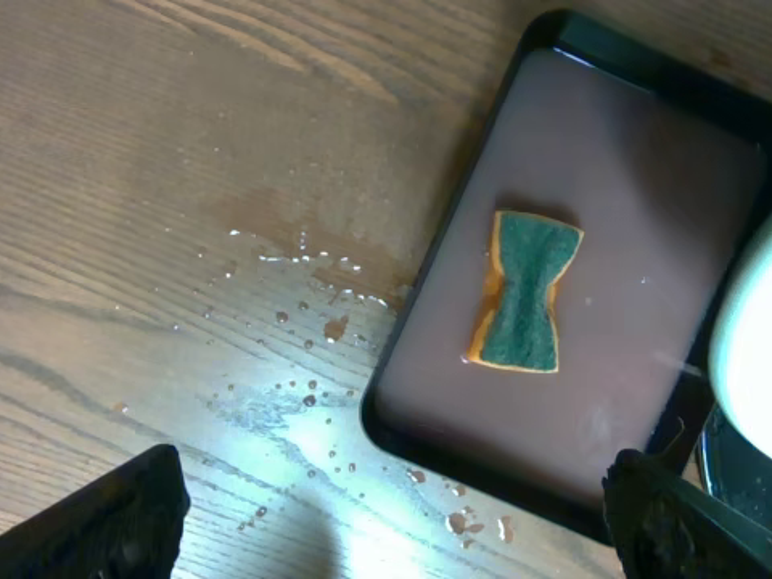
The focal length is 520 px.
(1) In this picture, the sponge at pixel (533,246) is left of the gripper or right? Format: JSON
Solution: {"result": "right"}
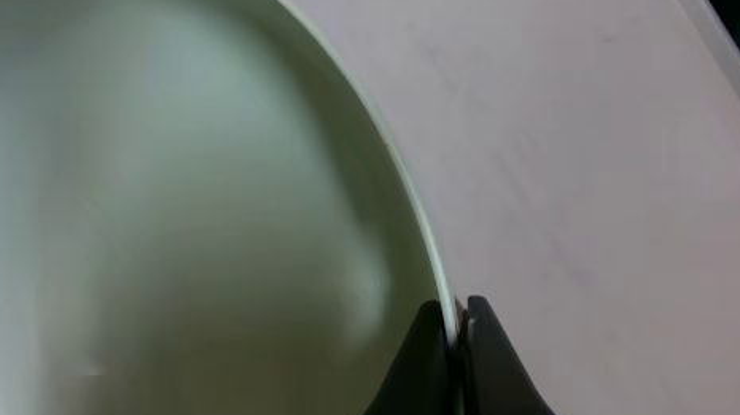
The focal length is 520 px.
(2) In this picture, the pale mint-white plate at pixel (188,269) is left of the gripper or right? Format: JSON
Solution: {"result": "left"}
